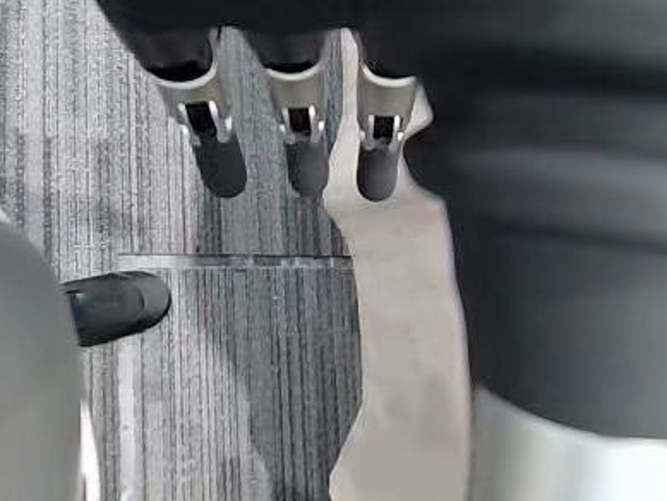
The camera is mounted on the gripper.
> Give the depth of the grey carpet at x=227, y=390 relative to the camera. Measure in millimeters. No need to be exact. Leave out the unit.
530
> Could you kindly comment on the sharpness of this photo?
The photo is rather soft, with the large shape on the right looking especially blurred.
> Which sits further from the lens, the spot at pixel x=556, y=416 or the spot at pixel x=251, y=419?
spot at pixel x=251, y=419
> How far is the grey carpet at x=227, y=390 from the spot at pixel x=432, y=150, in millimeters? No need to be exact. Leave out the unit.
512
> From the spot at pixel x=208, y=242, how far is the spot at pixel x=556, y=416, in millimeters? No need to be exact. Leave out the unit.
505
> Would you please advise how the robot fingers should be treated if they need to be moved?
Gently, without forcing the joints.
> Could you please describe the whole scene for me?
A robotic hand with dark fingertips and metallic joints reaches into view above a grey striped floor covering. A long, pale beige piece with uneven edges runs down the middle, and a large, dark rounded object fills the right side. A smooth grey shape is partly visible at the left edge.
